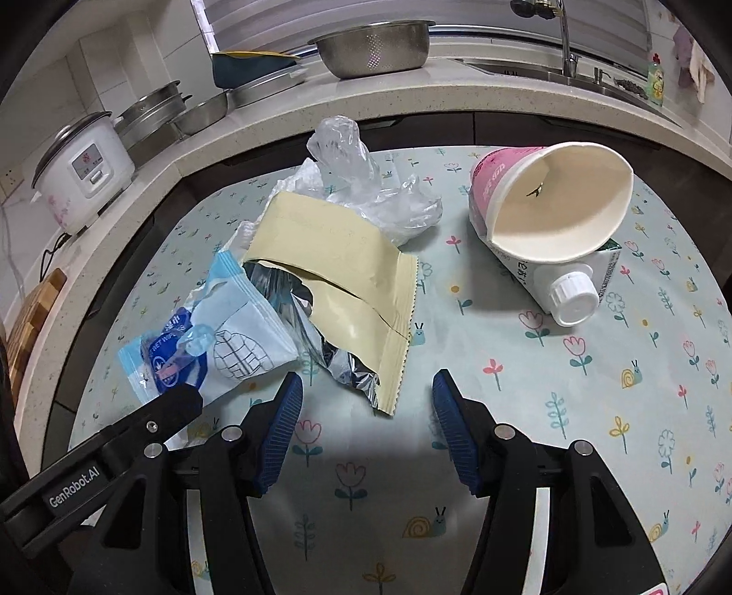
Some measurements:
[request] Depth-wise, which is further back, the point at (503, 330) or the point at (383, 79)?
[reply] The point at (383, 79).
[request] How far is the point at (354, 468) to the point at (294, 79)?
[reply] About 855 mm.
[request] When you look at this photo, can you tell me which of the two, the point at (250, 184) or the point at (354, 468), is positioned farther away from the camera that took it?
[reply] The point at (250, 184).
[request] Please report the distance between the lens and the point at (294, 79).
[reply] About 572 mm.
